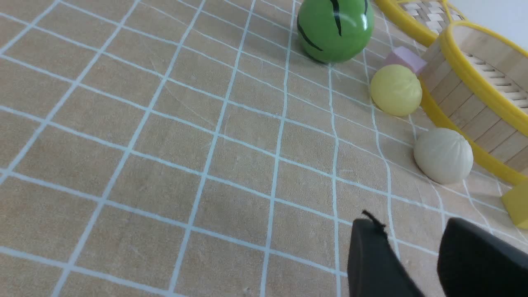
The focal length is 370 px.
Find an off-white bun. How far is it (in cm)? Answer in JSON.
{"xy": [443, 155], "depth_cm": 32.2}
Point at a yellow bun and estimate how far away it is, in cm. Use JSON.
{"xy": [396, 90], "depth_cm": 36.0}
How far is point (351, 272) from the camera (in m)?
0.11
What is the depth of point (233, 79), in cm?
30.7
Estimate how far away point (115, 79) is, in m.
0.25
